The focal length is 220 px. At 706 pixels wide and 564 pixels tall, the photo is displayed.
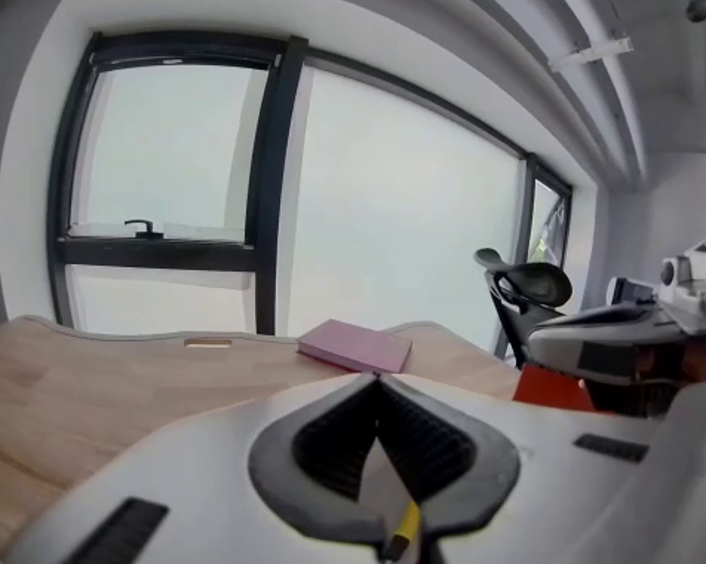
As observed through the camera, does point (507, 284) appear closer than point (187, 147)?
Yes

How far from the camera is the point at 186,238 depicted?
0.754 meters

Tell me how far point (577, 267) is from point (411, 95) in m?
2.234

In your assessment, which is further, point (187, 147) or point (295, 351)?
point (187, 147)

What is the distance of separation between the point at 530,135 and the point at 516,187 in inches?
17.22

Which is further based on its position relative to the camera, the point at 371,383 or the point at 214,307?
the point at 214,307

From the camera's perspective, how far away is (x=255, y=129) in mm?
677

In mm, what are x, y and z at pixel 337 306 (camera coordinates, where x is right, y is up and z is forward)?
(-74, -116, 1056)

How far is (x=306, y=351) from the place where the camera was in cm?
49.9

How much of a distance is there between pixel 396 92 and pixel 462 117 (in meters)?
0.415

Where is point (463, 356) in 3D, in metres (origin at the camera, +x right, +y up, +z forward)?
(0.282, -0.199, 0.529)

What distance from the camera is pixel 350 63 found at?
2.378 ft

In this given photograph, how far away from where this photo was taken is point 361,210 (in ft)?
3.224

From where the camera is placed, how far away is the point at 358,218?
98.9cm

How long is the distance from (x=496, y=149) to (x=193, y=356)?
186.9 centimetres

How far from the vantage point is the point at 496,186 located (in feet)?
4.181

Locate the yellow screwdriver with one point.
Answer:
(404,529)

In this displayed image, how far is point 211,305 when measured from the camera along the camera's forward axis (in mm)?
828
